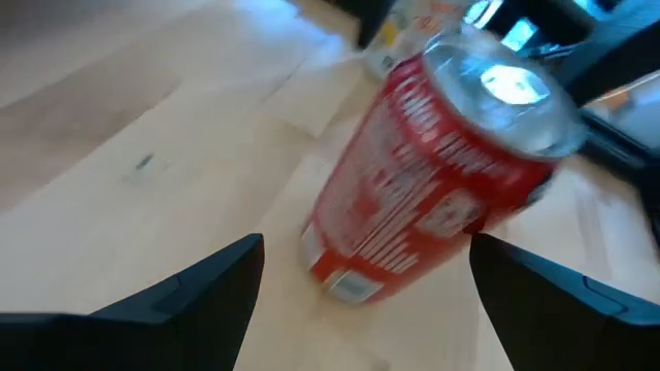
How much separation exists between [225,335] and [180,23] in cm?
25.2

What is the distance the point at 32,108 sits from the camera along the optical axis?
6.80 inches

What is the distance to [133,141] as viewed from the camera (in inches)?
7.19

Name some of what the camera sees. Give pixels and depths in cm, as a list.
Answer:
- can (423,176): 9.8 cm

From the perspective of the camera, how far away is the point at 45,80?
0.18 metres

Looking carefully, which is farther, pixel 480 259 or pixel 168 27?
pixel 168 27

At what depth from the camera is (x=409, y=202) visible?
105 mm

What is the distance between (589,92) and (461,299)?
5.09 inches

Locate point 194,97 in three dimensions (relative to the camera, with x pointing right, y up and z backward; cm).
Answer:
(-9.0, 6.0, -21.6)

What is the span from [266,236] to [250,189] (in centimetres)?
3.1

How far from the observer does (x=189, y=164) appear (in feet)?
0.61

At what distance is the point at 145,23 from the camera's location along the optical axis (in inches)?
9.39

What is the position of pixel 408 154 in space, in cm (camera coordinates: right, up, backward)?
(2.2, 1.0, -9.8)

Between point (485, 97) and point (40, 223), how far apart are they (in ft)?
0.60

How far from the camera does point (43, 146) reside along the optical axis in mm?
164

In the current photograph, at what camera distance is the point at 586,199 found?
31.3 centimetres

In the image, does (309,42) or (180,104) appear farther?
(309,42)

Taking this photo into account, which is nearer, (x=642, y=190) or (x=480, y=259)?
(x=480, y=259)
